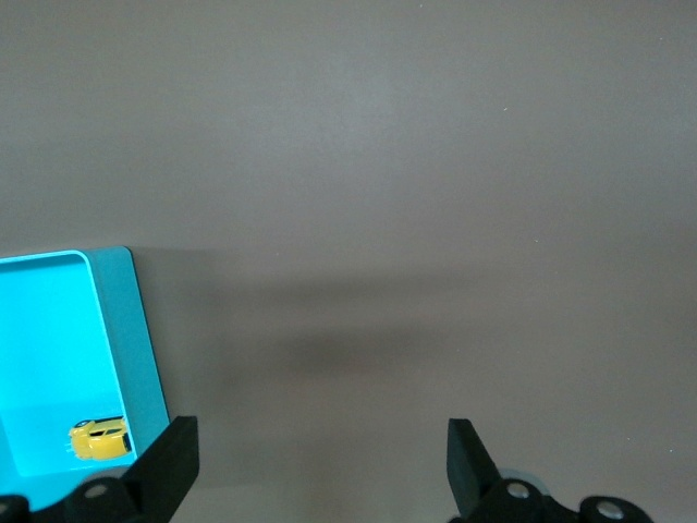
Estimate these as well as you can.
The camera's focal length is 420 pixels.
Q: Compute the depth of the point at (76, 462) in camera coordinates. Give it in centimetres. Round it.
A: I'd estimate 59 centimetres.
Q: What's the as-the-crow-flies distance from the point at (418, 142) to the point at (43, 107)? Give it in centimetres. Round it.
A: They're about 45 centimetres apart.
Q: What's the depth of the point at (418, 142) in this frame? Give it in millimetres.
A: Looks like 512 millimetres.
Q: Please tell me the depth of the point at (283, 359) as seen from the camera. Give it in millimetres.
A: About 562 millimetres.
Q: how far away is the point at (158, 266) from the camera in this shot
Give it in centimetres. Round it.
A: It's about 54 centimetres away.
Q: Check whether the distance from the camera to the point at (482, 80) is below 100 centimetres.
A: yes
